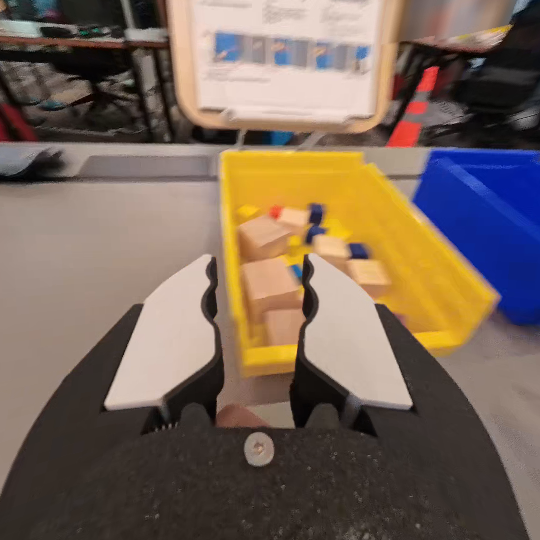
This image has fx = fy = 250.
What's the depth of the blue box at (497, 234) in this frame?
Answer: The depth is 32.0 centimeters.
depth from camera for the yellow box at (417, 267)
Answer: 28.0 centimeters from the camera.
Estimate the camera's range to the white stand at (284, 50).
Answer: 38.5 centimeters.
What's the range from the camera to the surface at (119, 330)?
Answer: About 7.9 centimeters.
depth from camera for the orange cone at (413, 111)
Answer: 170.0 centimeters from the camera.
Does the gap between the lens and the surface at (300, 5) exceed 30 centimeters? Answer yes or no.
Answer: yes
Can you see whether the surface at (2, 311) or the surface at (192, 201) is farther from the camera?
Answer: the surface at (192, 201)
